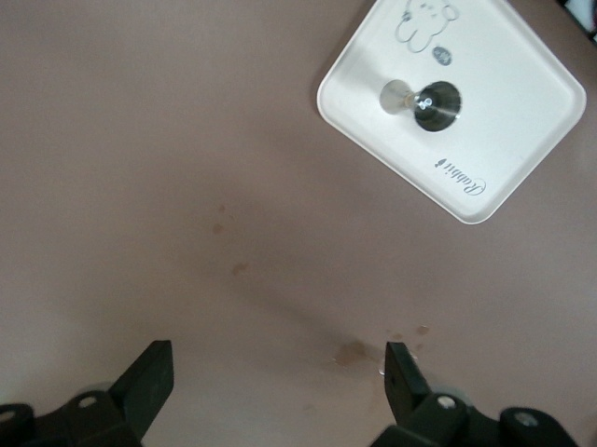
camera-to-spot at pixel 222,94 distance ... 16.5 inches
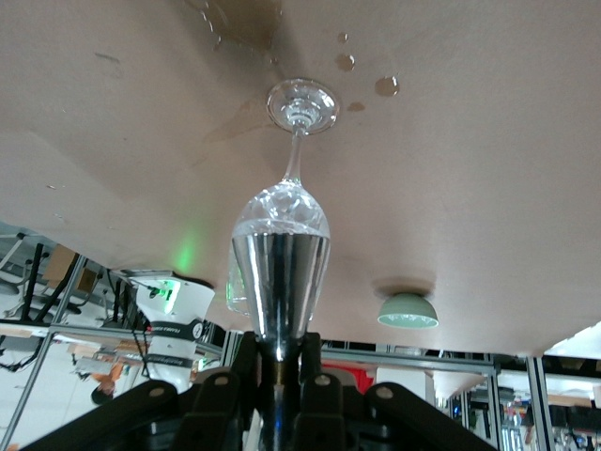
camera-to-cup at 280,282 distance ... 5.7 inches
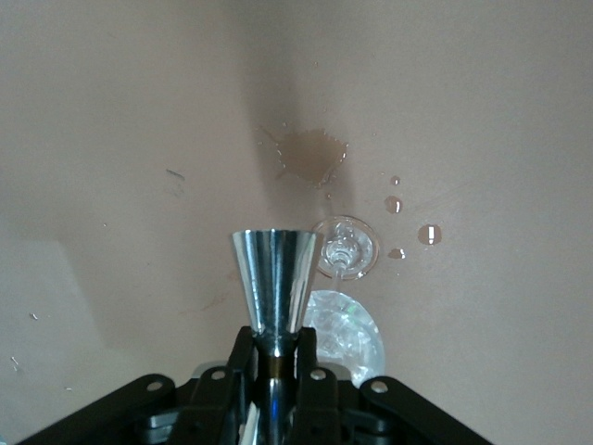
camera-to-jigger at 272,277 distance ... 5.3 inches
